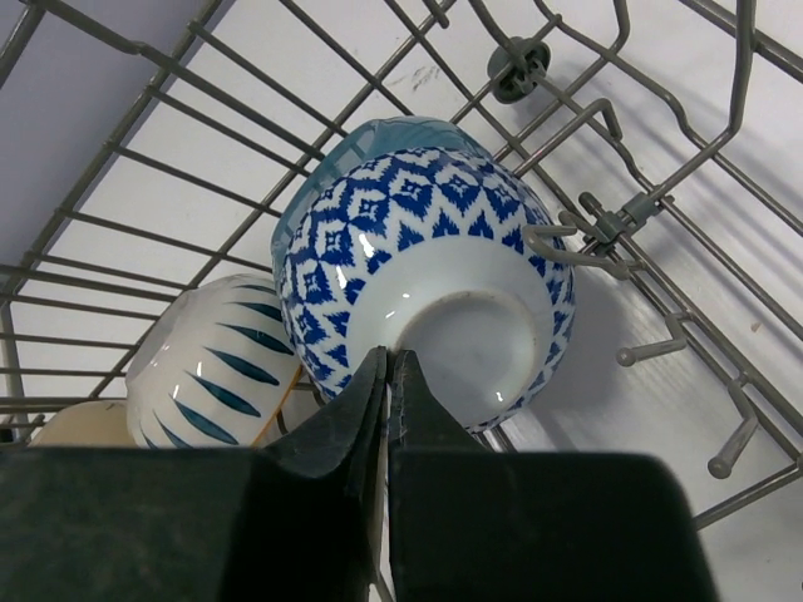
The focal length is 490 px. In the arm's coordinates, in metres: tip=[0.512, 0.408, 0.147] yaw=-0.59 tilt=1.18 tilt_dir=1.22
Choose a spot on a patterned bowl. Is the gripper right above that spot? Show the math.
Patterned bowl: at (427, 270)
Where the gripper would land: (522, 385)
Error right in the picture ≈ 0.014 m (measured parallel to the ground, though from here the point appears left of the landing spot)
Error up in the picture ≈ 0.025 m
Picture right, in the arm's axes = (cos(yaw), sin(yaw)) = (cos(-0.59), sin(-0.59)) = (0.831, -0.556)
Picture up, in the arm's axes = (-sin(yaw), cos(yaw)) = (0.556, 0.831)
Move = error right * picture right + error up * picture up = 0.014 * (0.831, -0.556) + 0.025 * (0.556, 0.831) = (0.026, 0.013) m
New position = tip + move = (0.512, 0.408) + (0.026, 0.013) = (0.538, 0.421) m
Length of the move = sqrt(0.026^2 + 0.013^2) = 0.029 m
Lined up (within 0.02 m)? 0.029 >= 0.02, so no
